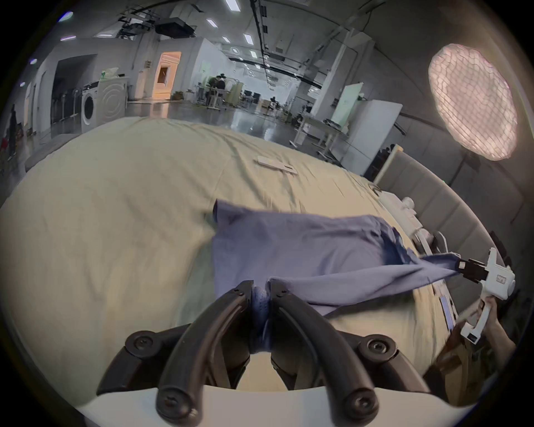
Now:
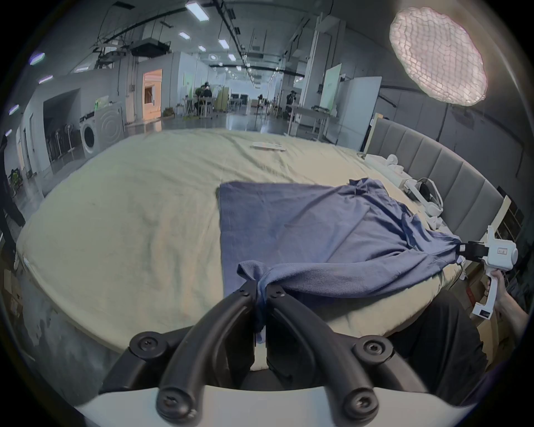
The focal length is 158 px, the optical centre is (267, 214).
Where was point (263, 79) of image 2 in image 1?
[279, 82]
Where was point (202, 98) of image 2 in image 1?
[214, 89]
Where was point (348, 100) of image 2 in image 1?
[361, 120]
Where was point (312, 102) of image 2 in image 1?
[324, 114]
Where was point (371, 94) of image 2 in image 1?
[387, 120]
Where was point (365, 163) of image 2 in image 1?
[378, 202]
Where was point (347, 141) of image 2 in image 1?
[352, 162]
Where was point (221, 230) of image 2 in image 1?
hidden
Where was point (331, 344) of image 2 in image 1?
on the gripper
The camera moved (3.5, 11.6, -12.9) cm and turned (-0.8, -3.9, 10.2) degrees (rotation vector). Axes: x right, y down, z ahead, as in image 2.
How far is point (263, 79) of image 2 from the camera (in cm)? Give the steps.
Match in image 1: (279, 82)
Lens distortion: too large to triangulate
Depth ~ 477.2 cm
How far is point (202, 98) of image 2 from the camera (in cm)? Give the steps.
Match in image 1: (214, 89)
Lens distortion: too large to triangulate
Depth ~ 437.1 cm
